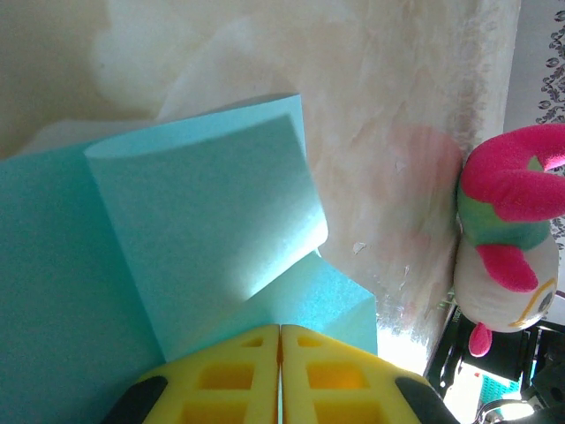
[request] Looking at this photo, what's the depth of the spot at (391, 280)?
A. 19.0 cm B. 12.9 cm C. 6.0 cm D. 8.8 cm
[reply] A
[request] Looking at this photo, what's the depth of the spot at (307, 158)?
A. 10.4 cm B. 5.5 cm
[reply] A
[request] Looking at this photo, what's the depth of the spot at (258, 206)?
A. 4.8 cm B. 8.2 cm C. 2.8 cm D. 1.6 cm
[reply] B
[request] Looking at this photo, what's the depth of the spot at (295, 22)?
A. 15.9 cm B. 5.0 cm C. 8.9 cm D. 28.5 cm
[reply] C
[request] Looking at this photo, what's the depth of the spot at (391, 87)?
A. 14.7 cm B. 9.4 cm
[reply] A
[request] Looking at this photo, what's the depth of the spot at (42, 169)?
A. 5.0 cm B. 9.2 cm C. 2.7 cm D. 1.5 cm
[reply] A
